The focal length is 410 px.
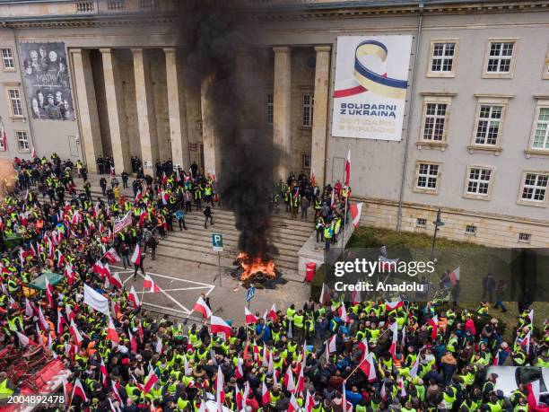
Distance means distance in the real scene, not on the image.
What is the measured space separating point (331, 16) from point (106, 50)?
51.7ft

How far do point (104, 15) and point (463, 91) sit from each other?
21.8m

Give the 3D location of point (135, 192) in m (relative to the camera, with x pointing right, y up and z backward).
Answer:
(-9.11, 0.88, -26.50)

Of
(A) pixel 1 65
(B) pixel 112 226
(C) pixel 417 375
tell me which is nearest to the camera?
(C) pixel 417 375

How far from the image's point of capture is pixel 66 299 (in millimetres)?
13766

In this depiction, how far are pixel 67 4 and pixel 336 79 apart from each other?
19451 millimetres

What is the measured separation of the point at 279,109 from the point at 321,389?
55.7 ft

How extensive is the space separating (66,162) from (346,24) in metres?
22.0

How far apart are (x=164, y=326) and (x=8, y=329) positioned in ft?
15.6

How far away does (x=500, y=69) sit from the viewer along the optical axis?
19.7m

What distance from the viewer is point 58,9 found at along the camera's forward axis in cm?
2803

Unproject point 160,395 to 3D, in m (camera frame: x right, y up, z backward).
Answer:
(-2.73, -4.52, -9.69)

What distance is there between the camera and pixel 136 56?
1060 inches

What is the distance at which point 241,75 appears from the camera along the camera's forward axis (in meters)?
17.8

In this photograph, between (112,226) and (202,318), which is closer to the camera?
(202,318)

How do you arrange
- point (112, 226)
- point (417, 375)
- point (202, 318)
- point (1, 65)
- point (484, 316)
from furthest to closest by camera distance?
point (1, 65)
point (112, 226)
point (202, 318)
point (484, 316)
point (417, 375)

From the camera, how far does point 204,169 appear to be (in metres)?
30.5

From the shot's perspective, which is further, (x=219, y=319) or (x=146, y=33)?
(x=146, y=33)

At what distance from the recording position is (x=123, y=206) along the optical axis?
2277cm

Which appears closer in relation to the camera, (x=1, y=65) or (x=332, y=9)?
(x=332, y=9)

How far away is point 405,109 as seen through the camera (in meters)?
21.6

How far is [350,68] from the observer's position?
22109 millimetres

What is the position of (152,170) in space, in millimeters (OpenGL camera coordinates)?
(-8779, 2508, -29094)
